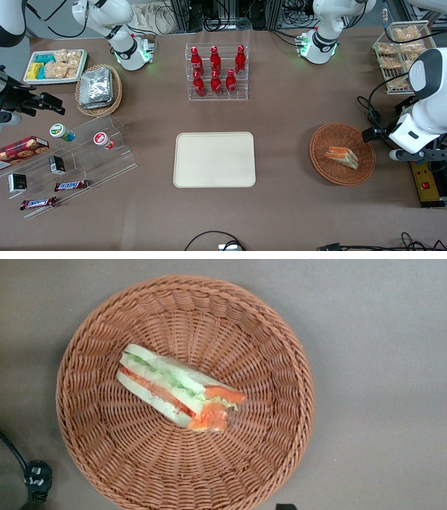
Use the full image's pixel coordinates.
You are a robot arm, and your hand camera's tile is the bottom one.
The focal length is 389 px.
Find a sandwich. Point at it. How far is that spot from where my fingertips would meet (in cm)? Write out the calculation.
Where the fingertips would meet: pixel (163, 509), depth ≈ 16.3 cm
Sandwich: pixel (175, 391), depth ≈ 38.3 cm
Ahead = object depth − fingertip depth = 38.3 − 16.3 = 22.0 cm
Right of the fingertips ≈ -0.5 cm
Down from the fingertips ≈ -4.6 cm
Distance = √(ahead² + right² + down²) = √(22.0² + (-0.5)² + (-4.6)²) = 22.5 cm
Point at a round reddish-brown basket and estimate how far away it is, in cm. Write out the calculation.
Position in the image: (75, 430)
Edge pixels: (56, 400), (314, 400)
Apparent span = 314 − 56 = 258 px
Real span ≈ 29.5 cm
Distance = focal length × real span ÷ apparent span = 389 × 29.5 ÷ 258 = 44.5 cm
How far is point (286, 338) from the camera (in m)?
0.416
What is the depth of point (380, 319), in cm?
46.2
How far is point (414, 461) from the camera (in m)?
0.497
